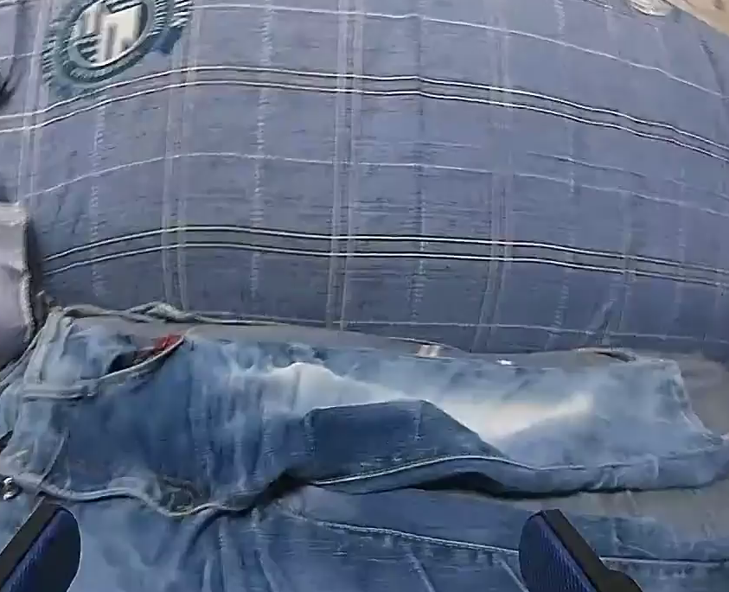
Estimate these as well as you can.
(1) The spot at x=61, y=149 farther than the spot at x=389, y=474 by? Round it. Write numbers in words.
Solution: five inches
(2) I'm wondering how far the spot at x=501, y=127 is from the spot at x=242, y=430. Round it. Write numbers in words.
Solution: fourteen inches
(3) From the camera, how far is the spot at x=590, y=435? Round it. Write numbers in words.
Solution: twelve inches
(4) What is the depth value of the spot at x=242, y=430? Round it. Write numbers in words.
Solution: ten inches
(5) Need to know how much deeper the spot at x=698, y=34 is than the spot at x=22, y=445. Round it. Write numbers in words.
Solution: nine inches
